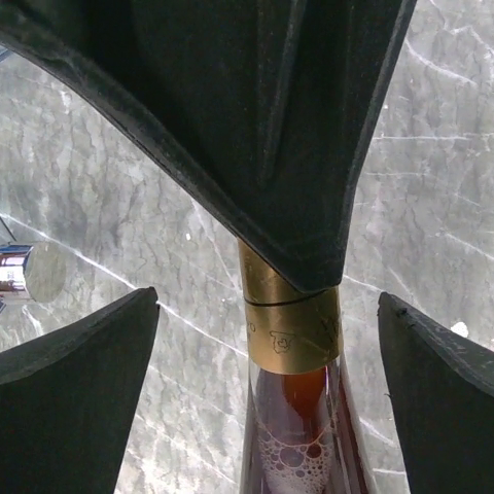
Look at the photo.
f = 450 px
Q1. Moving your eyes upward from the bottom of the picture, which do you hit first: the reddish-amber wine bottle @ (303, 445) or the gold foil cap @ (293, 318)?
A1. the reddish-amber wine bottle

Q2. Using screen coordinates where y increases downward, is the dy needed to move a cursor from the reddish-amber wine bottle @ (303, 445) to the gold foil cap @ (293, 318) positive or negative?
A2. negative

